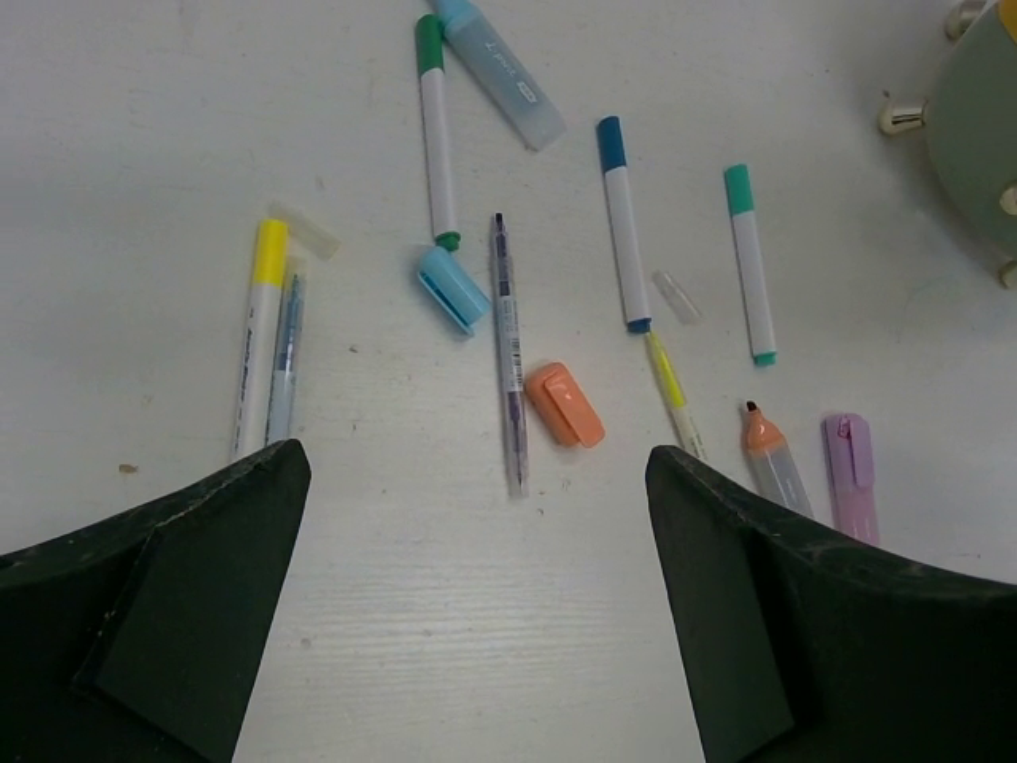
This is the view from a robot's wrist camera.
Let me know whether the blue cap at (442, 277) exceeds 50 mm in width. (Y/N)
N.
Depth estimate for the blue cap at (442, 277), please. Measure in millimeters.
Roughly 293 mm.
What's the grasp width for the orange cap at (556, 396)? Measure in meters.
Roughly 0.023 m.
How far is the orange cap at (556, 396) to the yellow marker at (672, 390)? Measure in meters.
Roughly 0.076 m.
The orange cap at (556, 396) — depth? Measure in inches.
Roughly 12.2 in.
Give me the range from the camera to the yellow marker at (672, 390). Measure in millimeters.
Roughly 344 mm.
